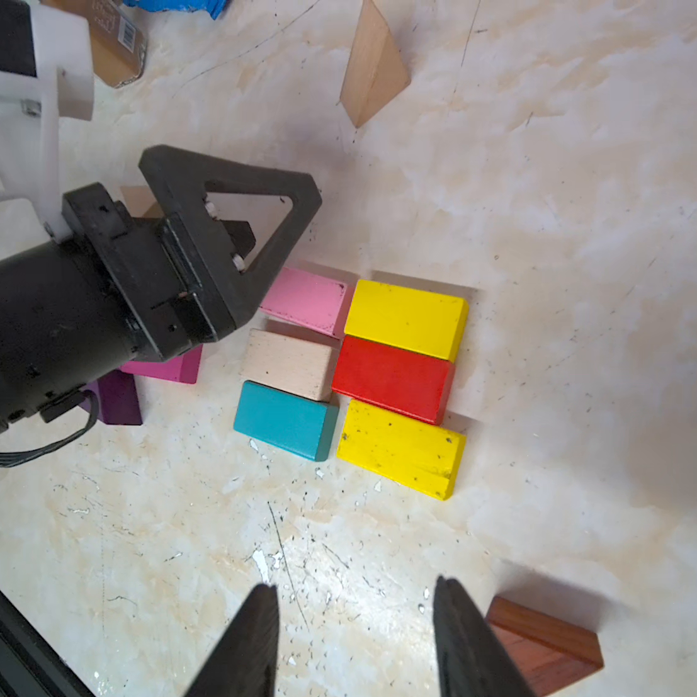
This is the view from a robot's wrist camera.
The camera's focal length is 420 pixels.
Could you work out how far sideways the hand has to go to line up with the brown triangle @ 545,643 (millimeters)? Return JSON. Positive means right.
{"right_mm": 74}
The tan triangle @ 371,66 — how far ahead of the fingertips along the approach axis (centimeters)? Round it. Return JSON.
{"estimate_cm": 22}
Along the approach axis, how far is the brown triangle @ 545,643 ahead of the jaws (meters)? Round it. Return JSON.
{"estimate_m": 0.04}
